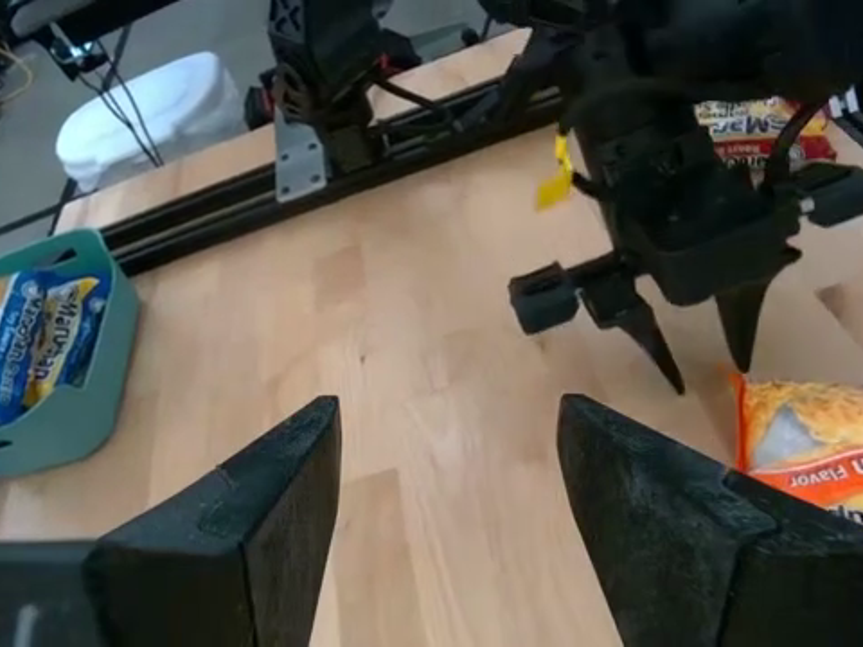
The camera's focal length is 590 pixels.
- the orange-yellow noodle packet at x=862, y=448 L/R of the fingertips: right
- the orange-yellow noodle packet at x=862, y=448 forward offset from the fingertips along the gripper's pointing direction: 14 cm
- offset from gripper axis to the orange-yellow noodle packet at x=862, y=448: 20 cm to the right, then 9 cm down
